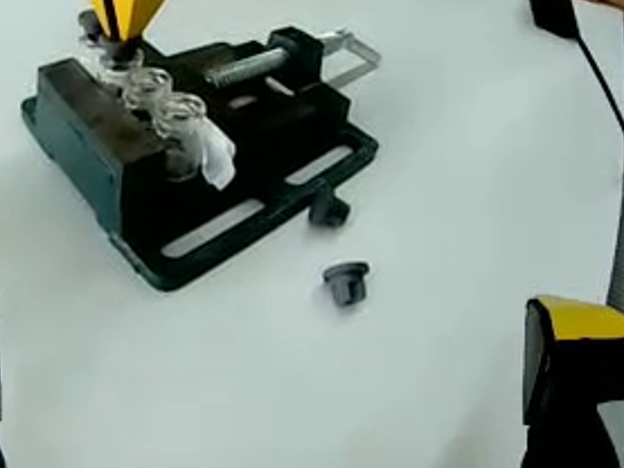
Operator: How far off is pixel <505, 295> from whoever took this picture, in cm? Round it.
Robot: It's 22 cm away.
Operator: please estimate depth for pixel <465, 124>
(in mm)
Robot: The depth is 315 mm.
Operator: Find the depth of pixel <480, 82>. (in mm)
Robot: Pixel <480, 82> sits about 374 mm away.
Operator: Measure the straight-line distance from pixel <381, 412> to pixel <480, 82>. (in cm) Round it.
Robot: About 31 cm apart.
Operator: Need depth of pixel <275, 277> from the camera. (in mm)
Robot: I'd say 193 mm.
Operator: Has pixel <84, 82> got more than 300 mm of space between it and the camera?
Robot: no
